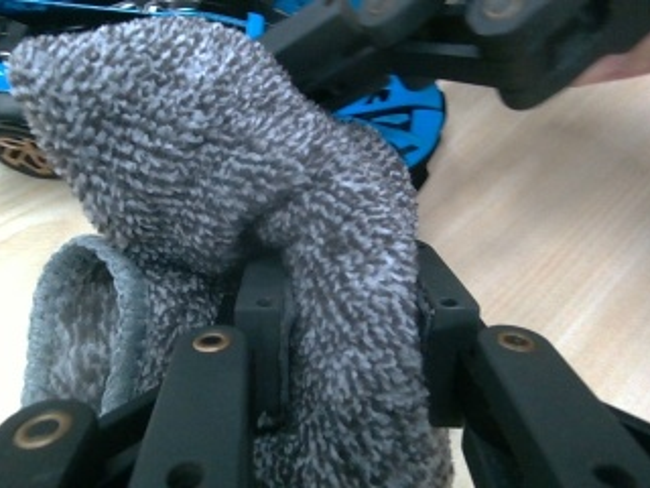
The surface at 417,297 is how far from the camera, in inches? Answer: 2.8 in
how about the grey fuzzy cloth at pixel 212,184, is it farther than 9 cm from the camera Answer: No
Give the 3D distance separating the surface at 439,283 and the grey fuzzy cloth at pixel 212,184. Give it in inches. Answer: 1.6 in
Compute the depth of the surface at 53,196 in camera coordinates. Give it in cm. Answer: 12.3 cm
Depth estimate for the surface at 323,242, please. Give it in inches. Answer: 2.7 in
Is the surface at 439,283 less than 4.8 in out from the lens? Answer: Yes
